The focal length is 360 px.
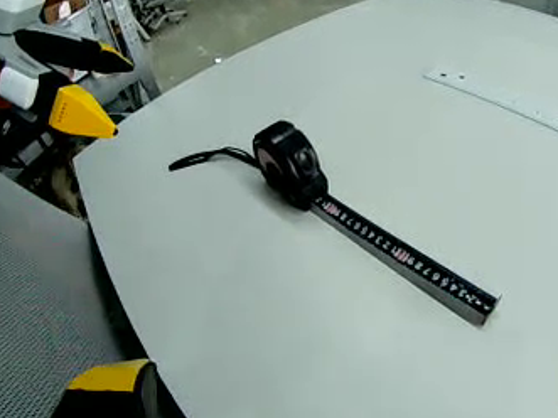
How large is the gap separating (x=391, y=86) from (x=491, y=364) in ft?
1.495

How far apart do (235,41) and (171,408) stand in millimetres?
3303

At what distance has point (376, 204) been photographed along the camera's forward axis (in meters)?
0.385

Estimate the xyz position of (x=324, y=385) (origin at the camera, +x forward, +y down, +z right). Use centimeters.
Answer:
(27.2, 14.7, 3.3)

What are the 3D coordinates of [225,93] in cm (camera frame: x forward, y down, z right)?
(66.3, -21.9, -10.9)

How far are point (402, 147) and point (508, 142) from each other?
0.149 m

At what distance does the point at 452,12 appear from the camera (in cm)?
74.9

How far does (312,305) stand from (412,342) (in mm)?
98

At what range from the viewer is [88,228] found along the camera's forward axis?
50.8 centimetres

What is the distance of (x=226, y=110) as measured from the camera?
2.010ft

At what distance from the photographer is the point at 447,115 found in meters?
0.464

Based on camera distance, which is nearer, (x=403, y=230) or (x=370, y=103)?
(x=403, y=230)

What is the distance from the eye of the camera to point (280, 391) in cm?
27.7

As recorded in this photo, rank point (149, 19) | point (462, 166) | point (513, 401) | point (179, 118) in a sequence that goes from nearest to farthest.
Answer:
point (513, 401)
point (462, 166)
point (179, 118)
point (149, 19)

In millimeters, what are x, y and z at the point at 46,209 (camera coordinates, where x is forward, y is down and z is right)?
(438, 3, -339)

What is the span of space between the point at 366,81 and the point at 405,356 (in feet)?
1.510

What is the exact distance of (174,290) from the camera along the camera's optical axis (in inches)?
14.89

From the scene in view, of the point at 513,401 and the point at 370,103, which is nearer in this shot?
the point at 513,401

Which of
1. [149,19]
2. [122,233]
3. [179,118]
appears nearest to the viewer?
[122,233]

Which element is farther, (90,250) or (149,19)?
(149,19)

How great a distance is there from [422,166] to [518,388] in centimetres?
28.0

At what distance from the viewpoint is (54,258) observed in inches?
15.03

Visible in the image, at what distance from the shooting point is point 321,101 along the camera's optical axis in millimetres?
559
